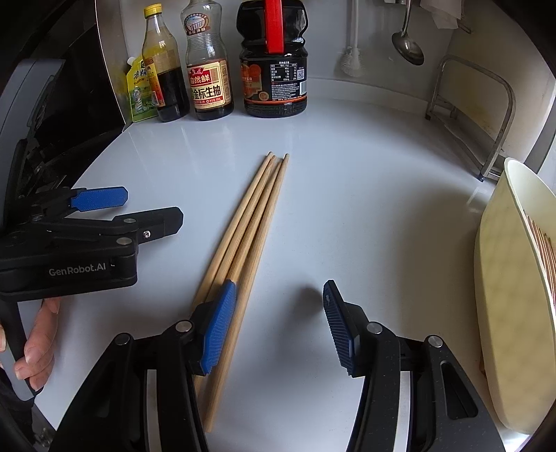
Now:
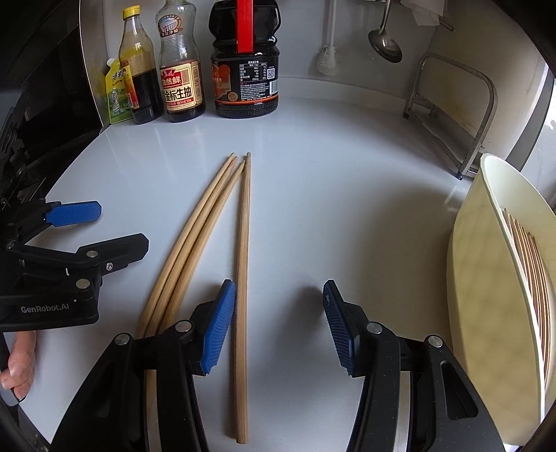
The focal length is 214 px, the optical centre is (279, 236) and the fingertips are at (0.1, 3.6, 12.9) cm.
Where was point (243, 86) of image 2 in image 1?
[274, 86]
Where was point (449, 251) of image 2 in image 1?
[475, 250]
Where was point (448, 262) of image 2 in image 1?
[475, 261]
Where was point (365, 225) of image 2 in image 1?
[399, 225]
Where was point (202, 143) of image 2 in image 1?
[231, 142]
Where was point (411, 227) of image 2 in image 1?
[440, 227]
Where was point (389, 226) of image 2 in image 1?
[421, 226]
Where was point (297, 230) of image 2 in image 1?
[339, 229]
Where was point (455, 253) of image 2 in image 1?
[482, 252]
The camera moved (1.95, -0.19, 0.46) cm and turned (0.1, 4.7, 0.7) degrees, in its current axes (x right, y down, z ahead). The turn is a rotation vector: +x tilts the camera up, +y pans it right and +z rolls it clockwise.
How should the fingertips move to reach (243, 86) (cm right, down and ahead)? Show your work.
Match in image 1: (274, 86)
Lens distortion: too large to triangulate
Estimated depth: about 23.6 cm
Right of the camera: about -5.0 cm
Down from the camera: about -20.5 cm
Offset = (right, down, depth) - fingertips = (-5.0, -20.5, 23.6) - (0.1, 3.6, 12.9) = (-5.1, -24.1, 10.7) cm
Between the fingers? no
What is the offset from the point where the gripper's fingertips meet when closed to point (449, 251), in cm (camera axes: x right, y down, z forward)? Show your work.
Match in image 1: (475, 250)
Lens distortion: too large to triangulate
Estimated depth: about 12.9 cm
Right of the camera: about 13.4 cm
Down from the camera: about 1.1 cm
Offset = (right, down, depth) - fingertips = (13.4, 1.1, 12.9) - (0.1, 3.6, 12.9) = (13.3, -2.5, 0.0) cm
Between the fingers? no
